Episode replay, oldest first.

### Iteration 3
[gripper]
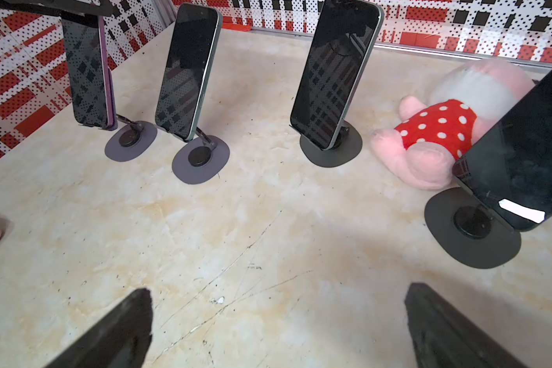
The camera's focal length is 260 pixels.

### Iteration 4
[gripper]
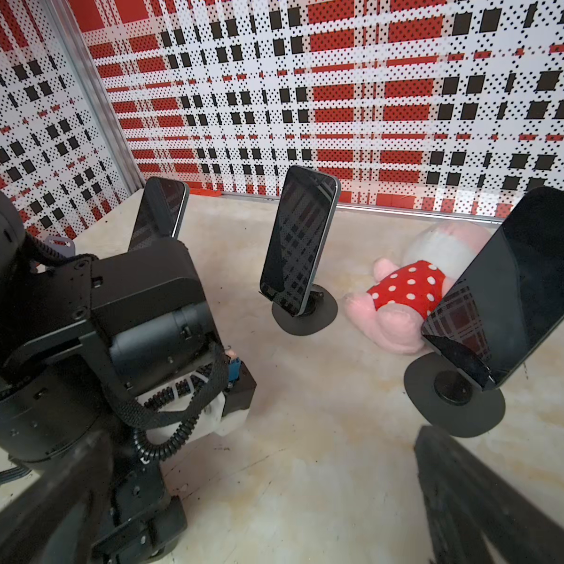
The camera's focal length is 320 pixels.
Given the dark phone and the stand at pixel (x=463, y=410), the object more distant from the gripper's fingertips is the dark phone.
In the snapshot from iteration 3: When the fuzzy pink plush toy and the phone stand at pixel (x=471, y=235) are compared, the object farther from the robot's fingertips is the phone stand.
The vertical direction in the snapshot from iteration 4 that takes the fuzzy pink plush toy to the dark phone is up.
